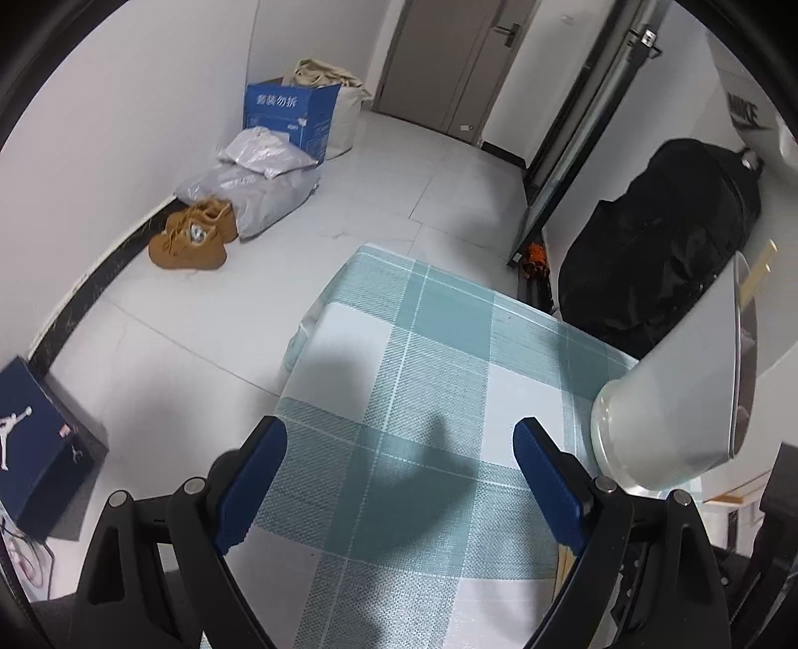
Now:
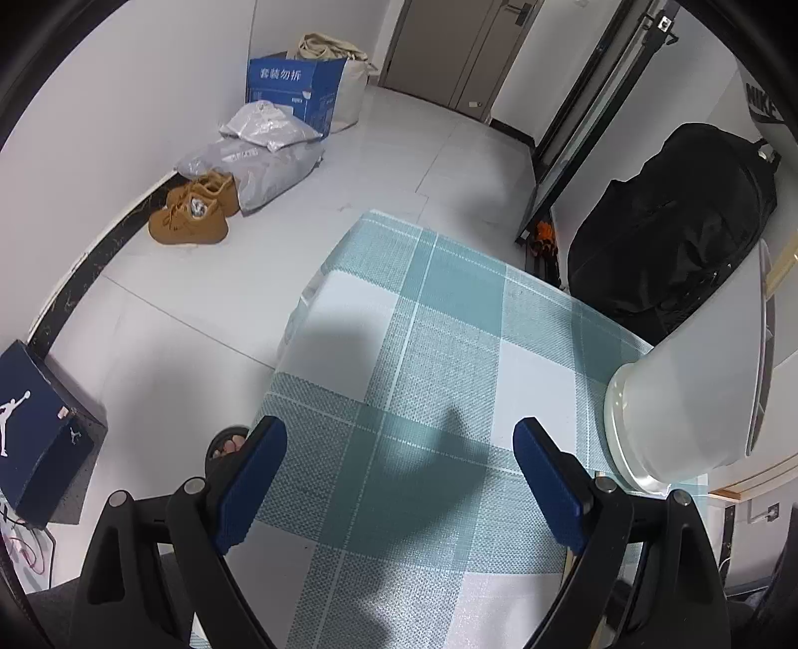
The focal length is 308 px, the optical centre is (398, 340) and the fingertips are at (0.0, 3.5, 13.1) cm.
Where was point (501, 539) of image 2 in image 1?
[493, 547]
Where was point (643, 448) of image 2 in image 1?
[629, 459]
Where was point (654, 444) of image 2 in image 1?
[639, 455]
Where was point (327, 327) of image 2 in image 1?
[327, 356]
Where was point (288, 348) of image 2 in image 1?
[292, 376]
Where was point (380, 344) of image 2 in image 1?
[376, 371]
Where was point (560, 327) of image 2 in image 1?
[547, 349]
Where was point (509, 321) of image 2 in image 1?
[498, 346]
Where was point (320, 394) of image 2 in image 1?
[322, 416]
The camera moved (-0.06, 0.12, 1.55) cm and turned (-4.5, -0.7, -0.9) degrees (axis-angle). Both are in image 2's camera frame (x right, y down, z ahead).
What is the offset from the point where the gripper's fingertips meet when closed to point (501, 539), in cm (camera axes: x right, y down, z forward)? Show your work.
Same point in image 1: (493, 547)
Lens distortion: too large to triangulate
Depth ≈ 13.0 cm
Right of the camera ≈ 5.4 cm
Down from the camera ≈ 10.4 cm
Offset = (right, down, depth) - fingertips = (5.4, 10.4, 13.0) - (0.0, 3.5, 13.1) = (5.4, 6.9, -0.1) cm
Between the fingers? no
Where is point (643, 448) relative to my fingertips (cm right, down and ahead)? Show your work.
Same point in image 1: (629, 459)
Lens distortion: too large to triangulate
Depth ≈ 14.4 cm
Right of the camera ≈ 16.0 cm
Down from the camera ≈ 7.0 cm
Offset = (right, down, depth) - fingertips = (16.0, 7.0, 14.4) - (0.0, 3.5, 13.1) = (16.0, 3.5, 1.3) cm
Between the fingers? no
